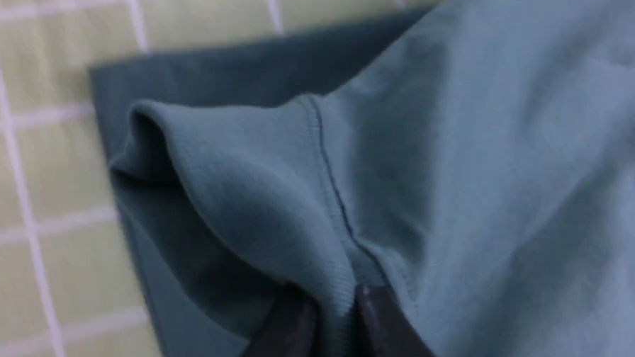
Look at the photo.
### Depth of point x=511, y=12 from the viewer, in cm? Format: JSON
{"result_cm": 22.6}

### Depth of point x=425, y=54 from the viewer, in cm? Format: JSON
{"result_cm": 21.4}

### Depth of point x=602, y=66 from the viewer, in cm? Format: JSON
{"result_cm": 23.5}

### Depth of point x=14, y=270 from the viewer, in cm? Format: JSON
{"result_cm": 21.1}

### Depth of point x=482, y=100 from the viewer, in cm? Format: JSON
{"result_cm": 21.5}

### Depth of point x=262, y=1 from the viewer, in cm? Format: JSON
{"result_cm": 23.7}

